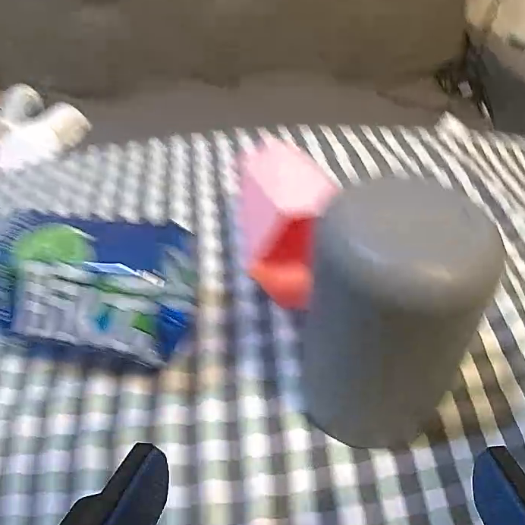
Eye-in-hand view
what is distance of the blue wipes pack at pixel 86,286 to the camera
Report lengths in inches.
7.0 inches

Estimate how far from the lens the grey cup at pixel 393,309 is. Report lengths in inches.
5.6 inches

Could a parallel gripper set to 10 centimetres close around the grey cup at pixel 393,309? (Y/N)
Y

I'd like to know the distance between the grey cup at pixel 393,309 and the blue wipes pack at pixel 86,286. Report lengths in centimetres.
12.6 centimetres

